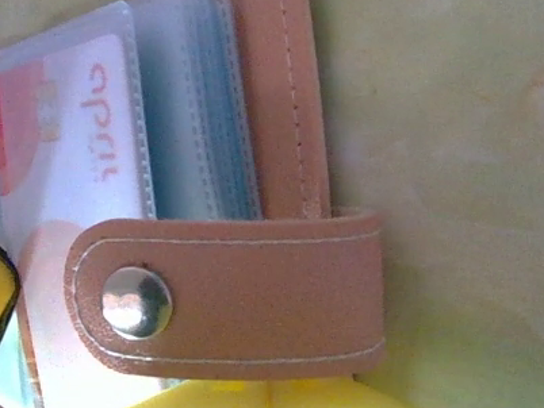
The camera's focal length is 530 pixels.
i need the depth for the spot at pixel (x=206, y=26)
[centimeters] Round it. about 8 centimeters
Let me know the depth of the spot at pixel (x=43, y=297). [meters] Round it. about 0.11 meters
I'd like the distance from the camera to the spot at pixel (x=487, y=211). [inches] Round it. about 3 inches
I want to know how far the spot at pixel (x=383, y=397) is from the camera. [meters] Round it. about 0.07 meters
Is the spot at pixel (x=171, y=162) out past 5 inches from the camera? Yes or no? no
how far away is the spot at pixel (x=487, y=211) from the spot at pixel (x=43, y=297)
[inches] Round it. about 4 inches
